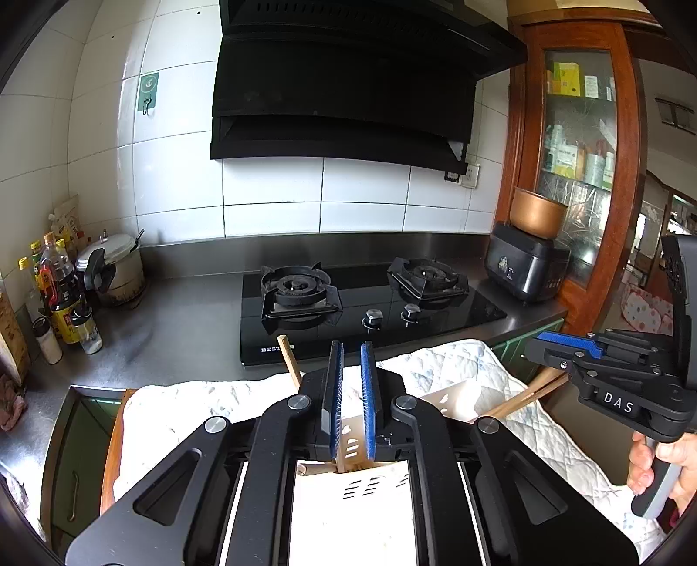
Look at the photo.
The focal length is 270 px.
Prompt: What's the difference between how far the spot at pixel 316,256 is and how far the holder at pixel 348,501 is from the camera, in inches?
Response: 28.0 inches

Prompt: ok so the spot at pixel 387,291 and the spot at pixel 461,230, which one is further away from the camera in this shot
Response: the spot at pixel 461,230

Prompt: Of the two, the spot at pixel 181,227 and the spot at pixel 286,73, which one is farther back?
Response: the spot at pixel 181,227

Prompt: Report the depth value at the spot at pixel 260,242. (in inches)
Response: 33.8 inches

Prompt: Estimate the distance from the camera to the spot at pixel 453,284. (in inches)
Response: 32.9 inches

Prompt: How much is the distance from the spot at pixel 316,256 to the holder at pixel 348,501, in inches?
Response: 31.5 inches

